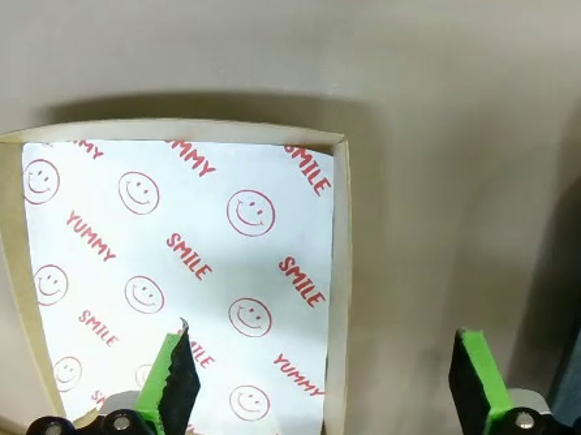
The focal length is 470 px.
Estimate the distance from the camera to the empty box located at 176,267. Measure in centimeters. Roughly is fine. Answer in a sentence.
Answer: The depth is 18 cm.
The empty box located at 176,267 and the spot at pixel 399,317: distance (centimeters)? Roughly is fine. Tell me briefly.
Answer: Looks like 8 cm.
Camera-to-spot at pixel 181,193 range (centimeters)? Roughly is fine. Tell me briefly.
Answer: Approximately 16 cm.
